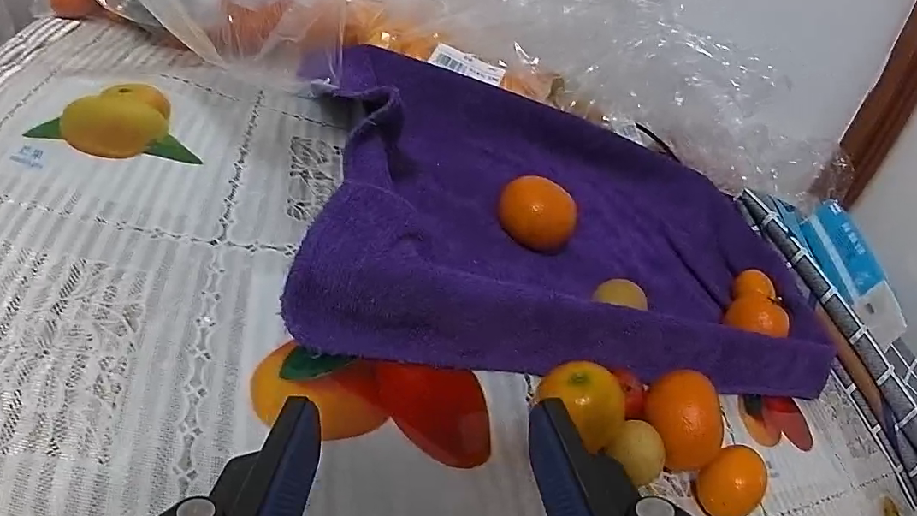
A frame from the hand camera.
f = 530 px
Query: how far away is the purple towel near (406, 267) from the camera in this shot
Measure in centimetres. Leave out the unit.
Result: 16.1
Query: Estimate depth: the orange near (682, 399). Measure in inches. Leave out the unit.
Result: 7.2
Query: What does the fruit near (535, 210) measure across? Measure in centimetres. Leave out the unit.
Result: 4.2
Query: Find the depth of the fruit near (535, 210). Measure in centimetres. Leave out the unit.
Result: 25.3
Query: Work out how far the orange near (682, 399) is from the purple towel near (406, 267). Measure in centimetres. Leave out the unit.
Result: 11.8
